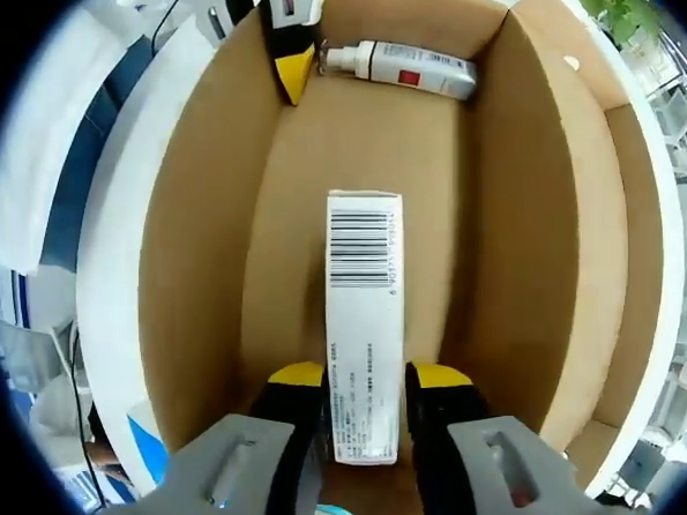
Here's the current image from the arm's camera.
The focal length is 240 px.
Tell me the distance from the camera to pixel (490, 140).
Answer: 122 mm
how far behind pixel (209, 109), depth-wise, is pixel (291, 80)?
Answer: 43 mm
If I'm looking through this camera, how far away is pixel (253, 374)?
Answer: 145 mm
Calculate the distance from pixel (291, 80) to pixel (209, 109).
Answer: 71 mm
Can you measure pixel (296, 74) to pixel (488, 201)?
Answer: 147 mm
